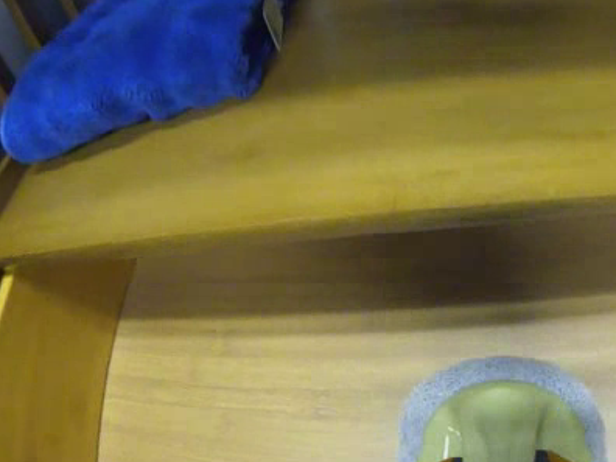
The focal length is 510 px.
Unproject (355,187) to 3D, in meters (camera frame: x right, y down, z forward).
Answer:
(0.018, -0.019, 0.196)

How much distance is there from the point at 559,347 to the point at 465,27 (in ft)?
0.688

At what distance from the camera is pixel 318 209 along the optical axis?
196mm

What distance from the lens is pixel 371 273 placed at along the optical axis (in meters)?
0.311

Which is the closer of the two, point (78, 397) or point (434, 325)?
point (434, 325)

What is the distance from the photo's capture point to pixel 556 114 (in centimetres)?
18.6

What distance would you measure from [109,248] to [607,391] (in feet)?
0.858

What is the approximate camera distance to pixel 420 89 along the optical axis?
0.224 m

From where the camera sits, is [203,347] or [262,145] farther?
[203,347]

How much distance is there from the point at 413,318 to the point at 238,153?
5.60 inches

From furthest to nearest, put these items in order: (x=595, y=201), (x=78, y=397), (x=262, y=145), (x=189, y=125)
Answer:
(x=78, y=397)
(x=189, y=125)
(x=262, y=145)
(x=595, y=201)

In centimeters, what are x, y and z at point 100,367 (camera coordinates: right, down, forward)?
(-15.7, 10.3, 33.4)

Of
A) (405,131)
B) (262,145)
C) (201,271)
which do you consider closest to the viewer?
(405,131)

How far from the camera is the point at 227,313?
1.099 ft

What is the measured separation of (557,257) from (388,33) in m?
0.181

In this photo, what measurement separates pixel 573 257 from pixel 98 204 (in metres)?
0.269

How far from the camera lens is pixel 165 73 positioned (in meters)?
0.237

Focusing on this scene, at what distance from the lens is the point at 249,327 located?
12.66 inches

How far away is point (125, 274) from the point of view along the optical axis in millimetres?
376

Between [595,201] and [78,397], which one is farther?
[78,397]

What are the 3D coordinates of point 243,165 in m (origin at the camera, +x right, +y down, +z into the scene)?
(-0.030, -0.033, 0.229)

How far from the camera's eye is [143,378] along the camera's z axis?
1.078ft

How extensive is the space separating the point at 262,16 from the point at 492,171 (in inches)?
6.55
